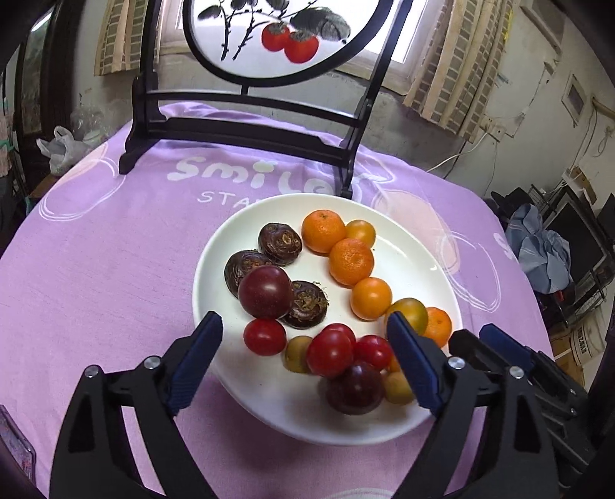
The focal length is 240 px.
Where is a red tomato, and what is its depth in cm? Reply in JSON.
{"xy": [263, 335], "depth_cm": 15.5}
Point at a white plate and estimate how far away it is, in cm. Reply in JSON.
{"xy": [285, 399], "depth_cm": 14.4}
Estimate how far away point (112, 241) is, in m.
0.192
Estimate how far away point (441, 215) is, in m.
0.367
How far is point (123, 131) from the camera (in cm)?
33.3
